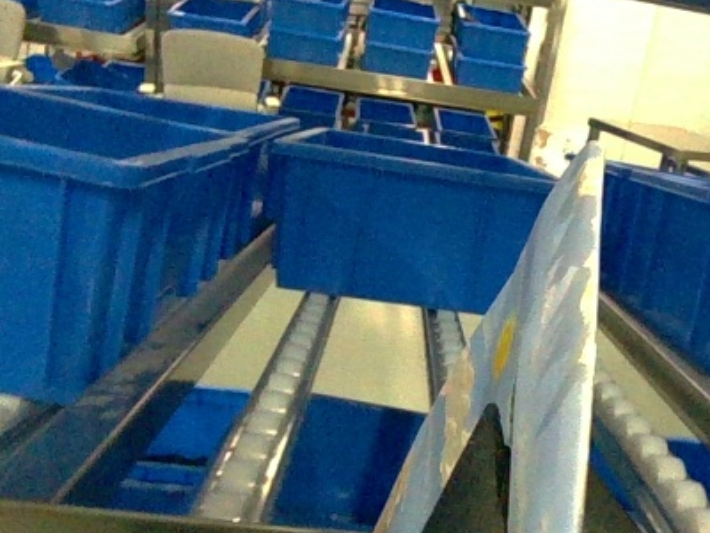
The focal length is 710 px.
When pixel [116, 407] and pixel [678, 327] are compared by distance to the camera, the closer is pixel [116, 407].
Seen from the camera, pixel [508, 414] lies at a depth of 8.9 centimetres.
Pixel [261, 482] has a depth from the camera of 50.6 centimetres.
